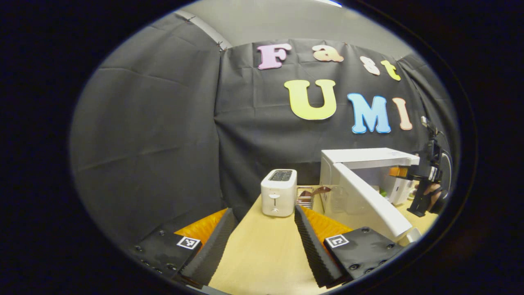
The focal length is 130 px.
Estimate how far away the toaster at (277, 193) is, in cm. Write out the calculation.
True size ≈ 14.0 cm
Edges: (260, 193), (297, 193)
Size in the image = 297 - 260 = 37 px
Distance = focal length · true size / size in the image = 130 · 14.0 / 37 = 49.2 cm
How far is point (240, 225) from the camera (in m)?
0.419
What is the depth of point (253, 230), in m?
0.391
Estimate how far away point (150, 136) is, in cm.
41.1
